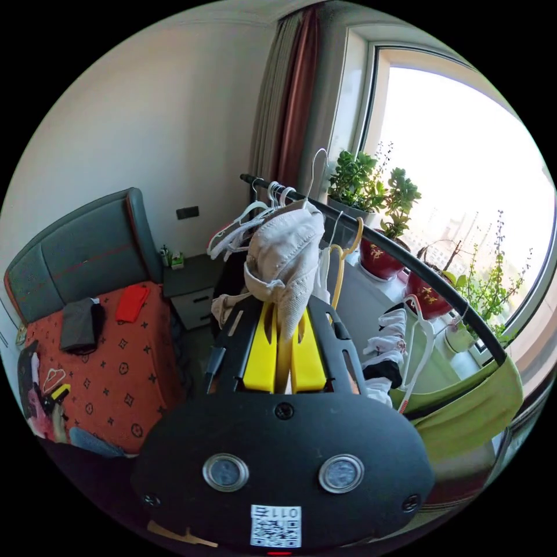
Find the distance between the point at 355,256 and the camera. 115.9 cm
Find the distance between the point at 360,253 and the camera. 107.4 cm
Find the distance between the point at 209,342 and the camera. 179.5 cm
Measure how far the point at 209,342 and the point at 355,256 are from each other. 181.6 cm
